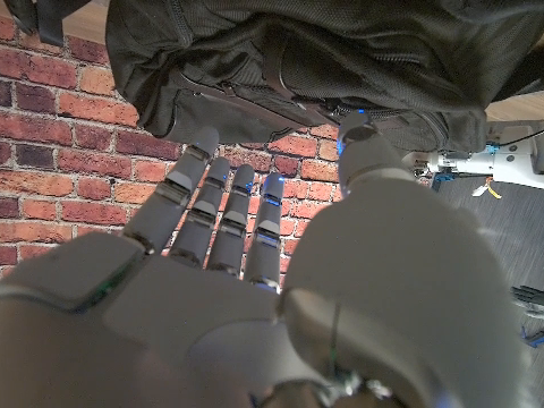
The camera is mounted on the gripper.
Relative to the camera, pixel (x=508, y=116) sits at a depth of 0.696 metres.
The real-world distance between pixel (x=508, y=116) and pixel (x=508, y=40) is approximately 0.645 metres.
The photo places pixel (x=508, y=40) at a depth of 0.205 metres.
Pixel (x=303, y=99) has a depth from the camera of 0.208 metres.
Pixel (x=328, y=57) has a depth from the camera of 0.166 metres.
